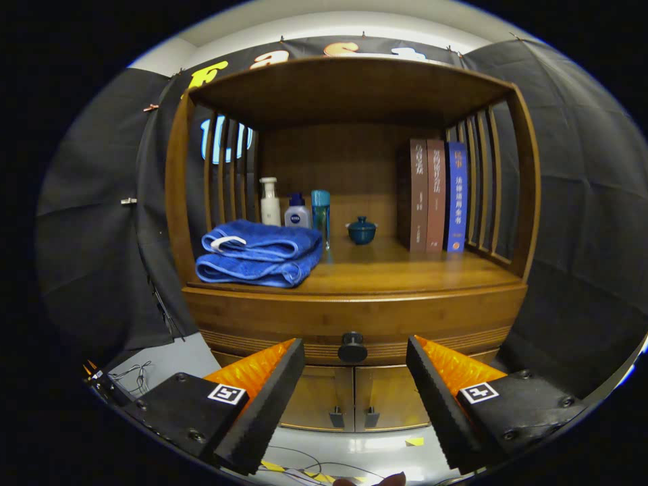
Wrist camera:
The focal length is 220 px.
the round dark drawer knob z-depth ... 23.2 cm
